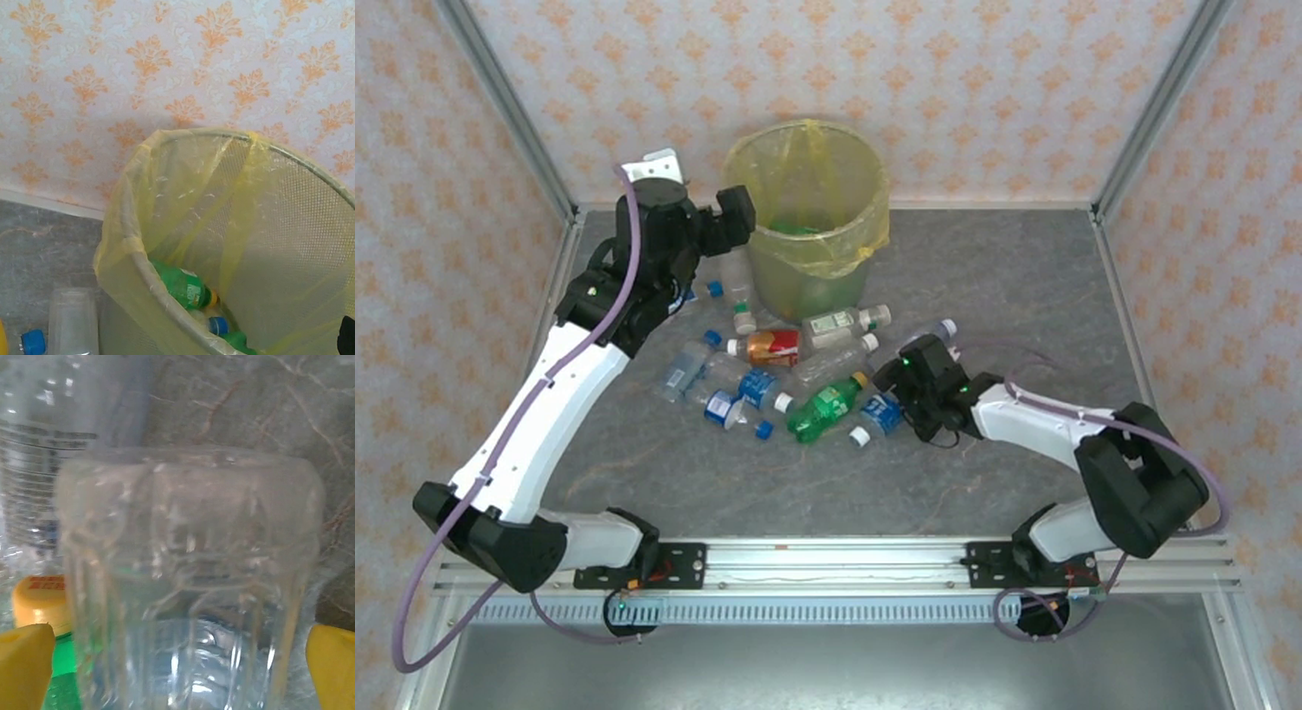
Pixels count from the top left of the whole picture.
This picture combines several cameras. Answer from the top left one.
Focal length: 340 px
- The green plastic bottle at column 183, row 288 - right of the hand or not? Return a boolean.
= True
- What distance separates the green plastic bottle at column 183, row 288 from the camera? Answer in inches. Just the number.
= 19.1
